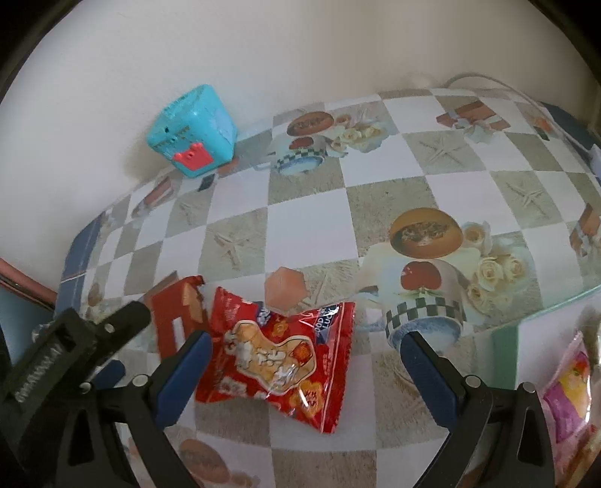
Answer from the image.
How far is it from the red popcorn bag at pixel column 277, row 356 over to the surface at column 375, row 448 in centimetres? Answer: 8.5 cm.
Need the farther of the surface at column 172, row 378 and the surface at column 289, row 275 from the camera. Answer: The surface at column 289, row 275.
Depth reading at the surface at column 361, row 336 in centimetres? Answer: 13.0 cm.
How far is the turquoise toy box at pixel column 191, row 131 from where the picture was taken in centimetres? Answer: 18.2 cm.
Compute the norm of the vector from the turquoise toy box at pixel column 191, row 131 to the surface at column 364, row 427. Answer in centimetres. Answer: 28.2 cm.
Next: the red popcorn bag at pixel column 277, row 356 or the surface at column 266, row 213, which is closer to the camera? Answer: The red popcorn bag at pixel column 277, row 356.
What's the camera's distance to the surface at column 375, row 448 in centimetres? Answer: 9.9 cm.
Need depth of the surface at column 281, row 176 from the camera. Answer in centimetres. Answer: 20.3 cm.
